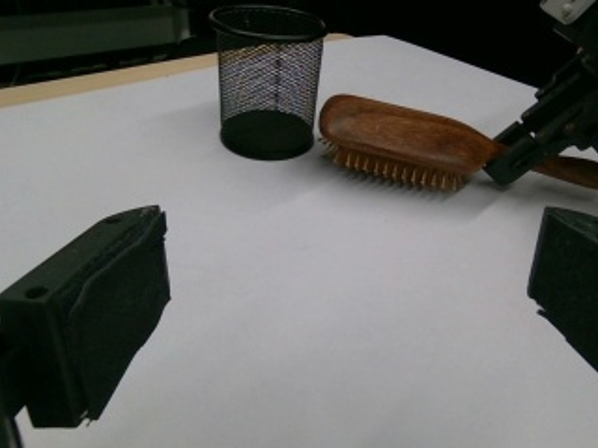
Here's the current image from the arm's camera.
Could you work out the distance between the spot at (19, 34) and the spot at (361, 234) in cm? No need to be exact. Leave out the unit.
164
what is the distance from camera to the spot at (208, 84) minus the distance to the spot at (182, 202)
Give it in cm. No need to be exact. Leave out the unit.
16
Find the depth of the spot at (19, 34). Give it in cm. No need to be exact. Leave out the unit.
142
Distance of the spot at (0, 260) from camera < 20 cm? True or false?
False
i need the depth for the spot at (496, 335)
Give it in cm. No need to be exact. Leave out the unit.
22
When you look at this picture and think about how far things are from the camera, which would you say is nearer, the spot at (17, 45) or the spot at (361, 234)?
spot at (361, 234)
